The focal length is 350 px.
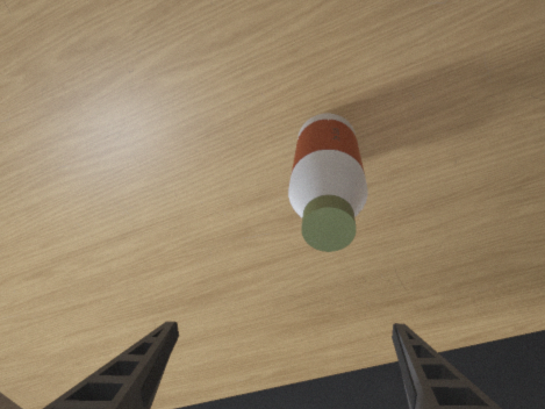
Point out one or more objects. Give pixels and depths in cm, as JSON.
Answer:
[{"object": "bottle", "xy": [328, 183], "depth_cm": 19.9}]

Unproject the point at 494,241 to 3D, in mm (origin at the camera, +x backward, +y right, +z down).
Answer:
(-328, 220, 36)

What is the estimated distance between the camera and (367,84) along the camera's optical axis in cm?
26.5

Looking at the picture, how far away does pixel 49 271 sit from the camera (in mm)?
426

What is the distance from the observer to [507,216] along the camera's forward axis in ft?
1.02

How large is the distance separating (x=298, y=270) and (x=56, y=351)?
1.185 ft

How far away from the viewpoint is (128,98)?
0.985ft

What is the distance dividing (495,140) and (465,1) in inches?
4.51

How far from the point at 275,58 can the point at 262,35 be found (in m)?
0.02

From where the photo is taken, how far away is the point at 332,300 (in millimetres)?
397

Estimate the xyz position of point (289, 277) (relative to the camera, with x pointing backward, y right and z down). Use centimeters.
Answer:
(-38.6, 2.1, 7.9)

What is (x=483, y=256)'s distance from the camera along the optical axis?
33.9cm

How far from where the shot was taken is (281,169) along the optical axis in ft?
1.04

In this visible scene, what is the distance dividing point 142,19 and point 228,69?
0.236 feet

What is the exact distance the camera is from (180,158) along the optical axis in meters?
0.33
